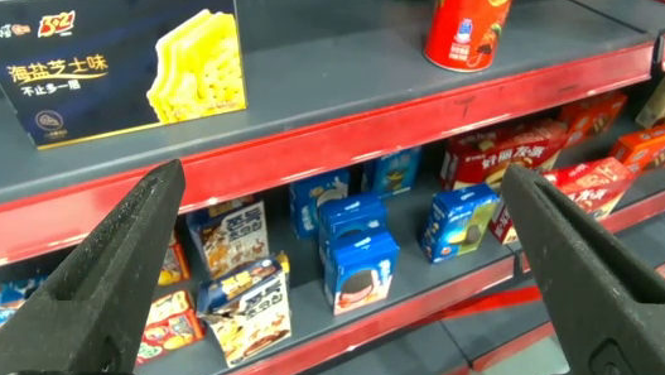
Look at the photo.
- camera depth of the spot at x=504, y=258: 74.6 cm
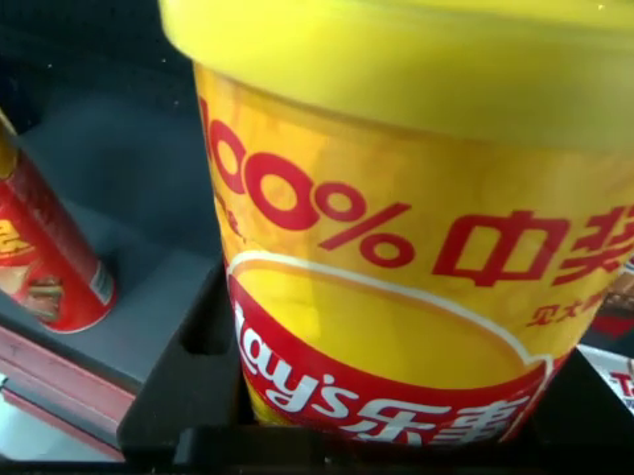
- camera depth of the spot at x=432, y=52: 3.8 cm
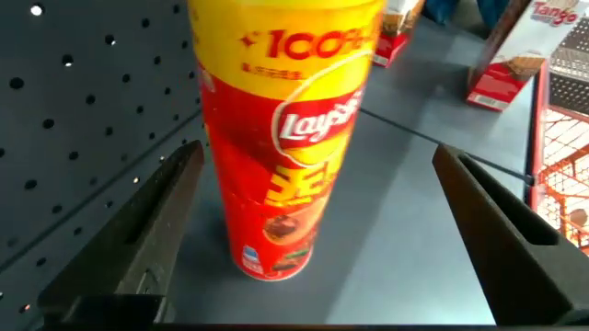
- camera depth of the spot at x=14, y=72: 13.1 cm
